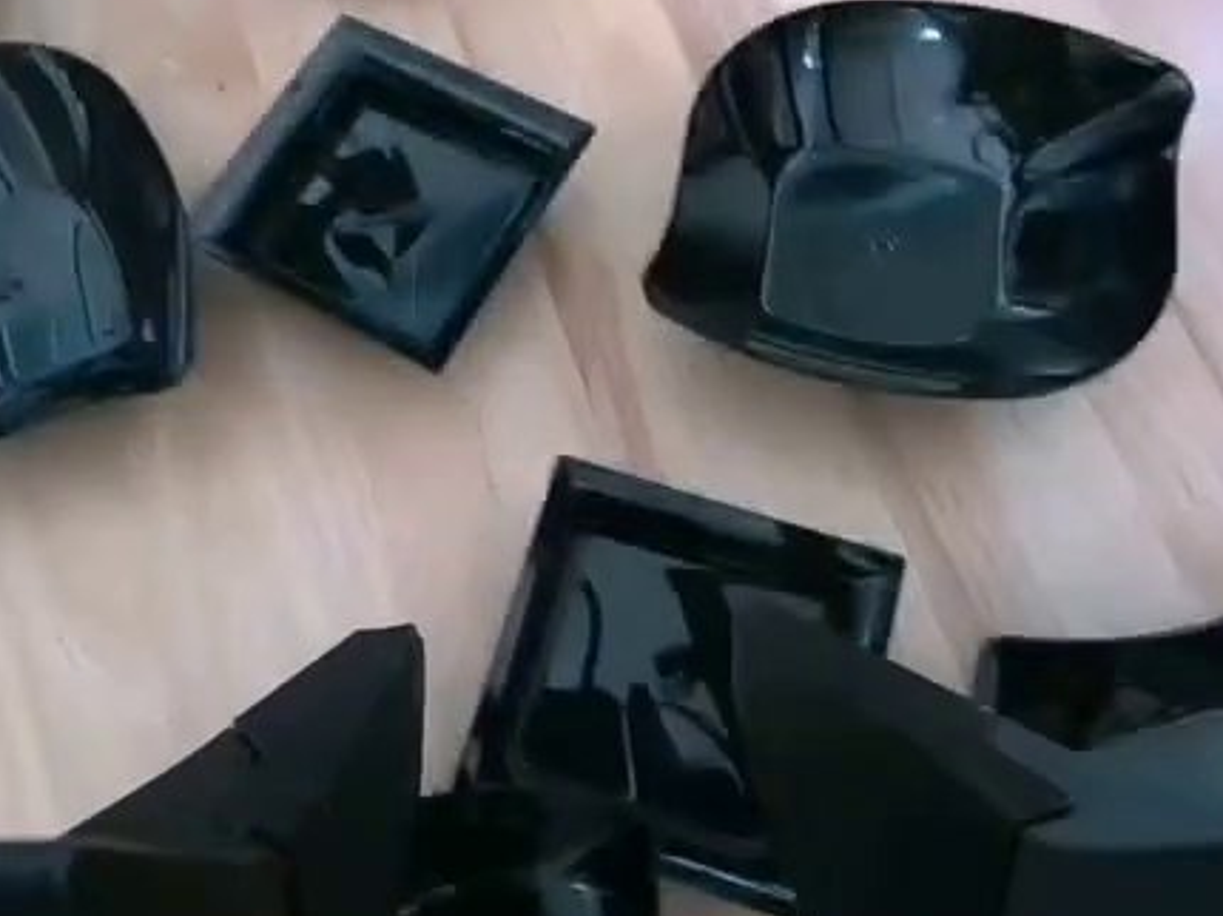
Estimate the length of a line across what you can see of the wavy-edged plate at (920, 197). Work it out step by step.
Actual span ~ 8.9 cm
Edges: (685, 136), (1177, 259)
Span in the image = sqrt((1177 - 685)**2 + (259 - 136)**2) = 507 px
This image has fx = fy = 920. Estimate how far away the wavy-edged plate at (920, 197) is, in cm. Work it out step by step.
Distance from the camera = focal length * actual span / span in the image = 920 * 8.9 / 507 = 16.1 cm
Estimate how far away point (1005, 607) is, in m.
0.166
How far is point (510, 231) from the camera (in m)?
0.182
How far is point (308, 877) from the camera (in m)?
0.063
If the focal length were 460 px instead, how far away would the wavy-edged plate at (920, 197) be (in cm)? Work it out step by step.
Distance from the camera = focal length * actual span / span in the image = 460 * 8.9 / 507 = 8.1 cm
